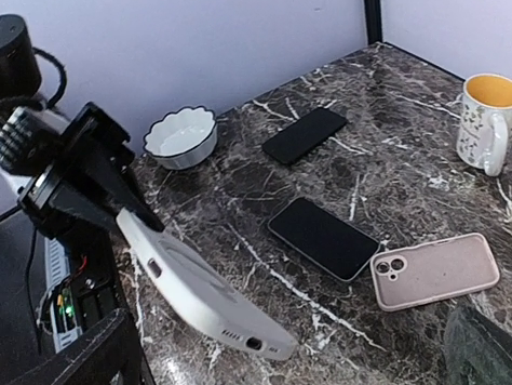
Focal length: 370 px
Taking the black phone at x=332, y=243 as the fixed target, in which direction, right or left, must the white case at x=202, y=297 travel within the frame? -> Right
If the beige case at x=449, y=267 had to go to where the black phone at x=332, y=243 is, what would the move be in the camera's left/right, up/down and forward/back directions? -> Left by 138 millimetres, up by 22 millimetres, forward by 55 millimetres
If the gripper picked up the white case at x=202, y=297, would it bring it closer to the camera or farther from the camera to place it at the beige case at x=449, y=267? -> Farther
